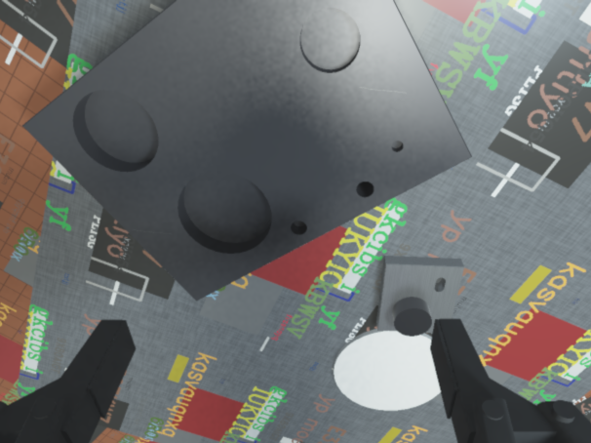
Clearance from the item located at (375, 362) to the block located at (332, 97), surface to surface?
~123 millimetres
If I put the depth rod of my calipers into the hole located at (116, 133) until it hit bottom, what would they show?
~11 millimetres
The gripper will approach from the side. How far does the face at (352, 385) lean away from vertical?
~90 deg
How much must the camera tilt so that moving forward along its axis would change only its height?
~31 deg
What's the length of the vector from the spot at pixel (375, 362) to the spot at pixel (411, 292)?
~79 millimetres
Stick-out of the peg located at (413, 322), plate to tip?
~12 millimetres
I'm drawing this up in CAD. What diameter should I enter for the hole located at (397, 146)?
~5 millimetres
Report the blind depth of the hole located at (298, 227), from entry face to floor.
~8 millimetres
